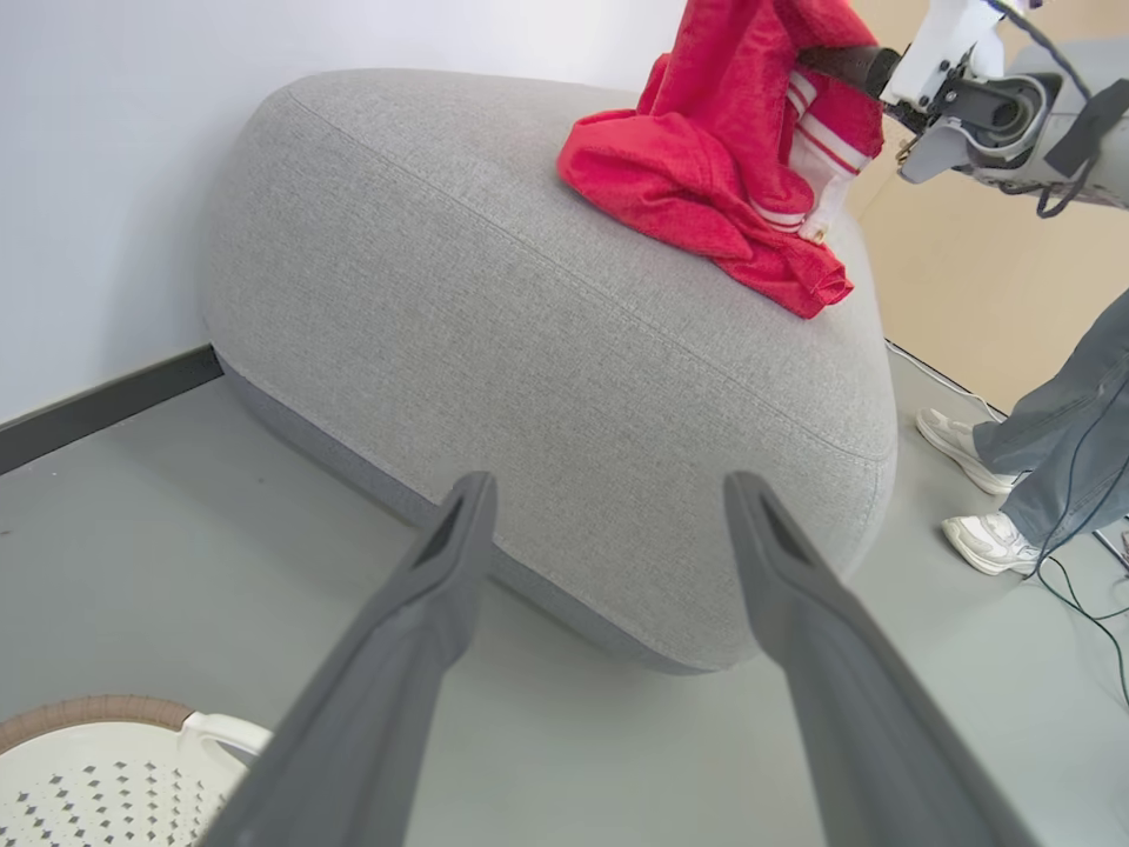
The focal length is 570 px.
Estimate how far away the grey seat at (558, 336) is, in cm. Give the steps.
Actual span ≈ 50.2 cm
Opposite edges: (231, 151), (881, 520)
Span in pixels = sqrt((881 - 231)^2 + (520 - 151)^2) = 747 px
Depth = focal length * actual span / span in pixels = 570 * 50.2 / 747 = 38.3 cm
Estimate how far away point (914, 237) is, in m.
1.51
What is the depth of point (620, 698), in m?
0.51
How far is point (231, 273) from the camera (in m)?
0.40
